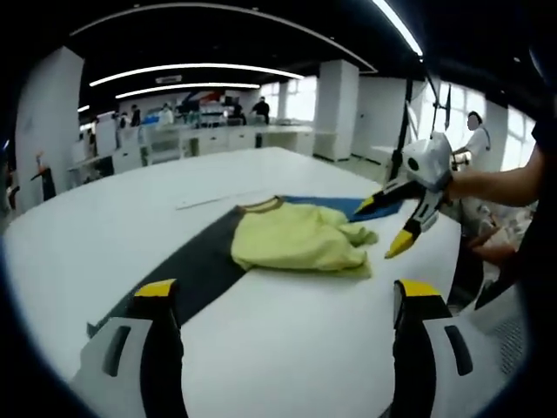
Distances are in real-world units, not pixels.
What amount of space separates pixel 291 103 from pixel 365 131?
2.466 m

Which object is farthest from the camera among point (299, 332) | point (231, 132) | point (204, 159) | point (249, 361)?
point (231, 132)

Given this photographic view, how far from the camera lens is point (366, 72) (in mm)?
3508

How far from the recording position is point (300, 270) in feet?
0.946

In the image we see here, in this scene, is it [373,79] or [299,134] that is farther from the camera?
[373,79]

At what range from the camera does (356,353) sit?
15.5 centimetres

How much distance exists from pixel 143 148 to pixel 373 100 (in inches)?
191.33

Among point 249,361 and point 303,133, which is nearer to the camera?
point 249,361

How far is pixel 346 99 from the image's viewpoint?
3.574m

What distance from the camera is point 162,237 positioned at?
0.330m

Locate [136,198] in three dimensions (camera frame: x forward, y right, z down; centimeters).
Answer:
(46.6, -49.9, -2.4)

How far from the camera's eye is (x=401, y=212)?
0.491m

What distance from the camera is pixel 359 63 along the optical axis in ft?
10.375

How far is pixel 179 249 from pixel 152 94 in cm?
665.8

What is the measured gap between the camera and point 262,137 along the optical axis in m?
2.986

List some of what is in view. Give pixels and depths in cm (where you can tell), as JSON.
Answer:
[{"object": "thin pale strip", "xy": [218, 198], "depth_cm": 50.5}, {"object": "dark sleeve", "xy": [187, 271], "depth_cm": 26.3}, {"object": "blue sleeve", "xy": [339, 206]}, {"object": "white table", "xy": [287, 348], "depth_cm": 16.8}]

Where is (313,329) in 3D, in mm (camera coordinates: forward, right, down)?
(193, 35, 155)

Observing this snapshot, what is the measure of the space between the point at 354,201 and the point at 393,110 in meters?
4.387
